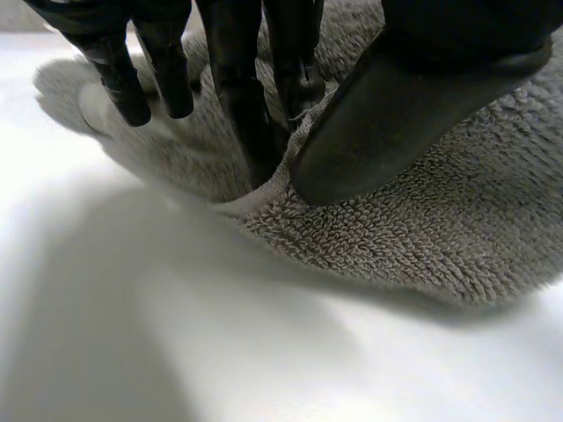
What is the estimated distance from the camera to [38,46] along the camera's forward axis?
1.545ft

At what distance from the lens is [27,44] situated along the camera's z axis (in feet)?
1.56
